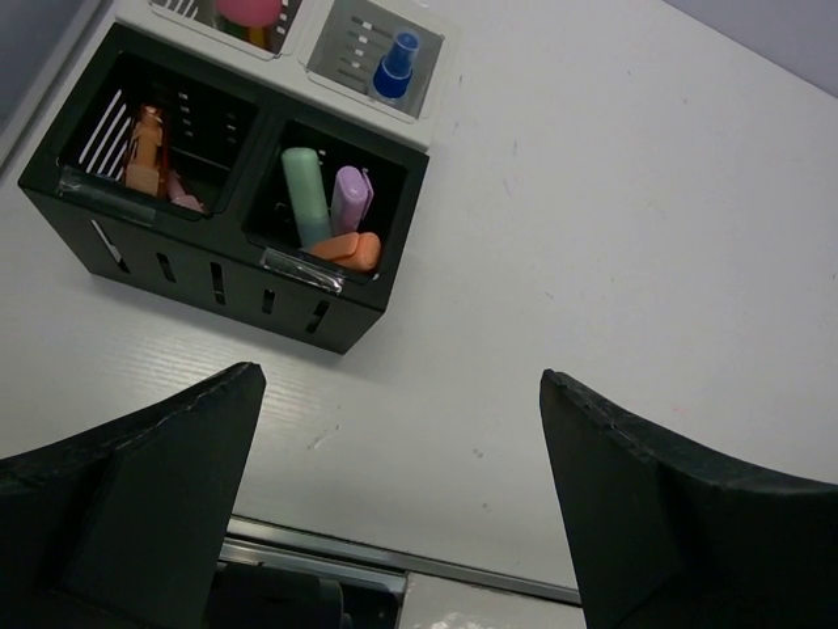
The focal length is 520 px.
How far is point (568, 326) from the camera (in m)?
0.474
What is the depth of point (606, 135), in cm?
55.5
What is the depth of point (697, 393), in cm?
50.2
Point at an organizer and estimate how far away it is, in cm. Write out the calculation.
Pixel: (228, 261)
Opposite edges: (51, 125), (397, 269)
Span in pixels = sqrt((397 - 51)**2 + (269 - 125)**2) = 375 px
Physical span ~ 18.7 cm
Depth = focal length * physical span / span in pixels = 520 * 18.7 / 375 = 25.9 cm
